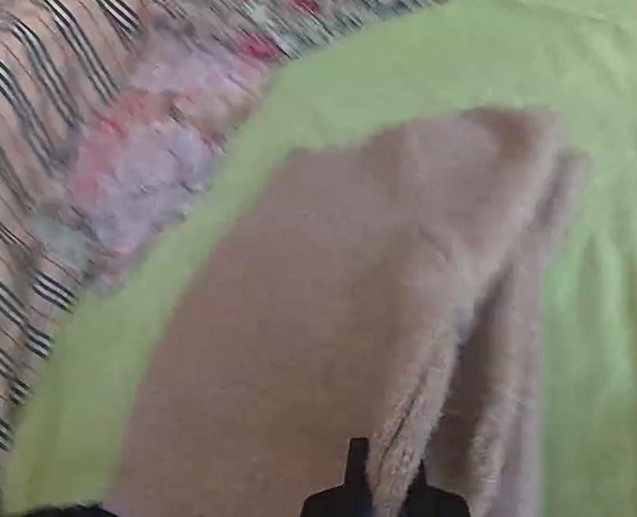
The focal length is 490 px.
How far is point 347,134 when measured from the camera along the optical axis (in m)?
0.479

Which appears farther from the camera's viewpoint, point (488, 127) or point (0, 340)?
point (0, 340)

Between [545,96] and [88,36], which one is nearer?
[545,96]

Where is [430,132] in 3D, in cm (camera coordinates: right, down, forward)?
(6.8, -8.0, 29.4)

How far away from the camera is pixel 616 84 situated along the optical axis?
0.945 feet

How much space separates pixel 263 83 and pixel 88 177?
0.303 metres

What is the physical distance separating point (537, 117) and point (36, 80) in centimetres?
73.3

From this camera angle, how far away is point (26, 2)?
63.9cm

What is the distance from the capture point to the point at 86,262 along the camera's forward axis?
28.88 inches

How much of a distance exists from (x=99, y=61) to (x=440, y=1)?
1.828 feet

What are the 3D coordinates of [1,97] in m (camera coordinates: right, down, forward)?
(-0.493, -0.264, 0.612)

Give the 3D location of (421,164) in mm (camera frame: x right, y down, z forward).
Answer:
(58, -55, 274)

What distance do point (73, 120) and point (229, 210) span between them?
0.414m

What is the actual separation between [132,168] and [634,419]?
700 mm

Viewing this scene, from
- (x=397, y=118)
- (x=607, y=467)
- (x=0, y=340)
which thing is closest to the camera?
(x=607, y=467)

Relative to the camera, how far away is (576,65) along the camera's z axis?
0.320m

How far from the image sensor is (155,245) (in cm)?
64.4

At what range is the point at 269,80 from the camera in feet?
2.354

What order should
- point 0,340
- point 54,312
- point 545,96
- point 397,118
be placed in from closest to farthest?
point 545,96 < point 397,118 < point 0,340 < point 54,312

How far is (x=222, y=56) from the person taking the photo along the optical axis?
0.746 meters

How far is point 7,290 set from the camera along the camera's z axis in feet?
2.006

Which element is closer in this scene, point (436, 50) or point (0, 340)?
point (436, 50)

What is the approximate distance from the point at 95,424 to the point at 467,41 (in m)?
0.507
